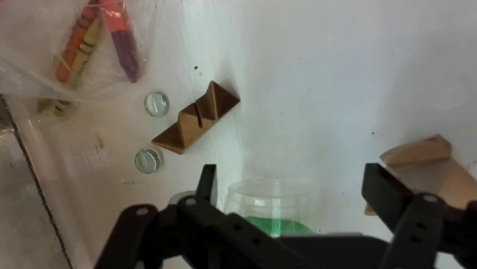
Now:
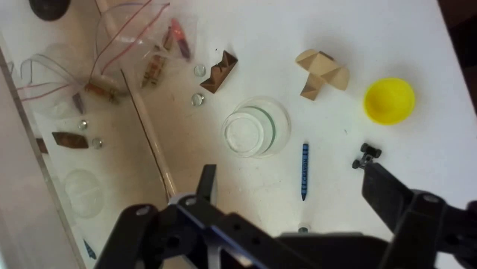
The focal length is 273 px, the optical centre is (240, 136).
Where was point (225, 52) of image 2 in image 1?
[214, 84]
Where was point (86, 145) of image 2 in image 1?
out of view
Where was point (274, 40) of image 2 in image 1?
[327, 76]
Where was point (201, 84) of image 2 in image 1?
[155, 142]
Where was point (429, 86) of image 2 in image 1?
out of view
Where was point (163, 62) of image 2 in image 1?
[80, 69]
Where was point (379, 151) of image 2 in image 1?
out of view
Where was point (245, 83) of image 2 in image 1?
[247, 150]
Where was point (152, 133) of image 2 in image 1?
[59, 197]
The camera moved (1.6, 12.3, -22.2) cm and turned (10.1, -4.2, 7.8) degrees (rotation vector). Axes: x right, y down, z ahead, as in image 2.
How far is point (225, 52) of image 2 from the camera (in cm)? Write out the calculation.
Match in image 1: (214, 84)
Lens distortion: small
Corrected for the turn = (214, 84) rotated by (-10.1, 4.2, -7.8) degrees = (231, 135)
Disparity in y = 135 - 52 = 83 px
Pixels from centre = 135 - 136 = -1 px
Depth = (focal length * move down - pixels from centre * move ahead) / disparity = (273 * 12.3 - (-1) * (-22.2)) / 83 = (3357.9 - 22.2) / 83 = 3335.7 / 83 = 40.2 cm
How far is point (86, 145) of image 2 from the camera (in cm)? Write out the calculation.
Match in image 1: out of view, so can't triangulate
Depth by eye ~ 50.0 cm
